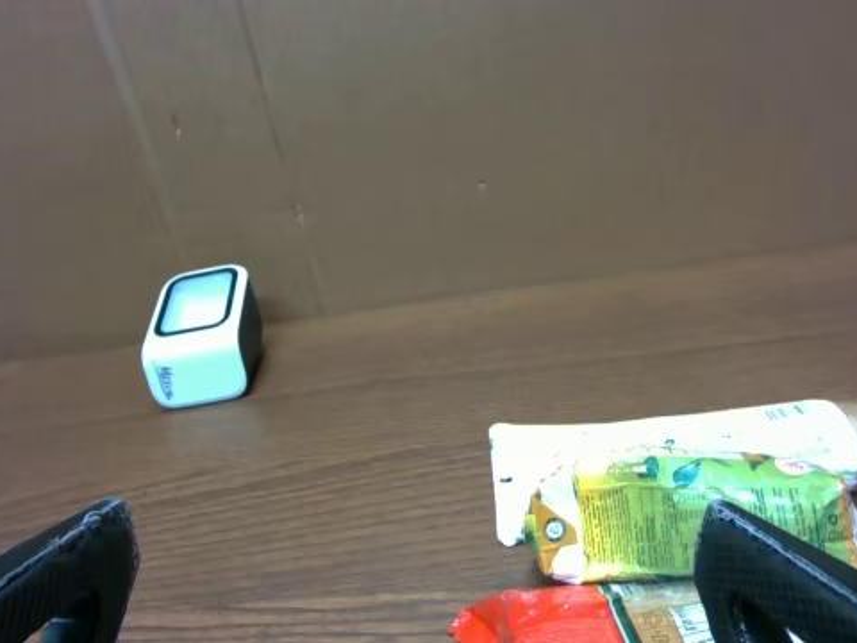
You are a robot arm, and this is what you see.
What's the left-right separation from the fingertips to the packet seen at (615, 518)?
A. 9.1 cm to the right B. 9.1 cm to the left
A
How far in the gripper's pointing direction does the packet seen at (615, 518) lie beyond the fingertips?
A. 7.2 cm B. 23.2 cm C. 41.7 cm D. 13.0 cm
D
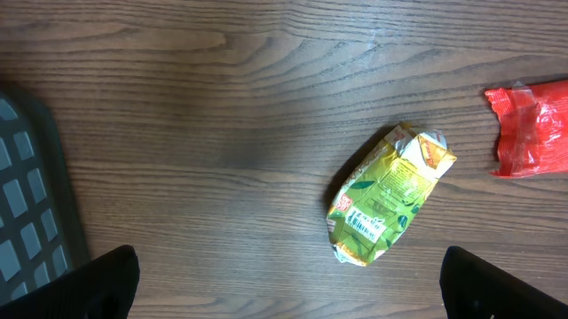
What's the left-right separation from the fingertips to the green packet?
A. 8.5 cm to the right B. 8.5 cm to the left
A
How far in the gripper's pointing direction does the green packet lie beyond the fingertips?
A. 7.8 cm B. 13.8 cm
B
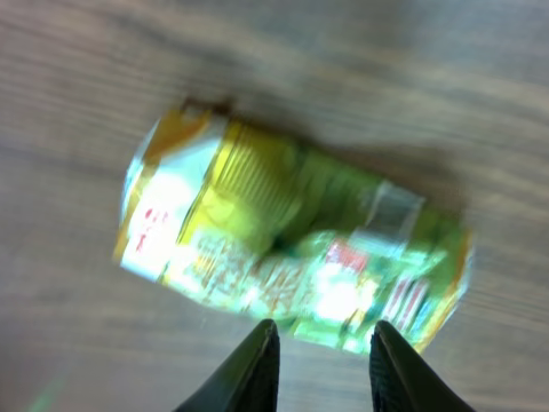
What's the left-right separation from the fingertips to the packet?
A. 2.1 cm to the right B. 2.1 cm to the left
B
How far in the gripper's pointing direction does the packet lie beyond the fingertips?
A. 7.8 cm B. 4.9 cm C. 12.5 cm
B
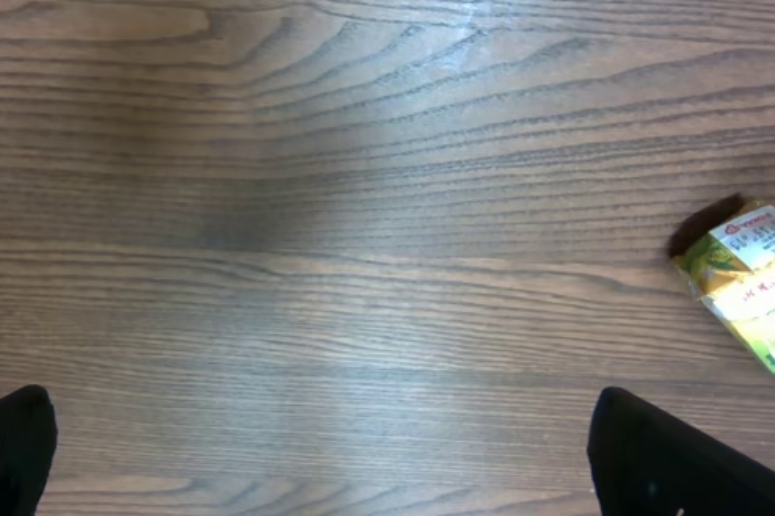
What's the left-right separation from the fingertips to the packet?
A. 21.1 cm to the right B. 21.1 cm to the left
A
How far in the gripper's pointing direction does the packet lie beyond the fingertips?
A. 8.7 cm B. 15.0 cm
B
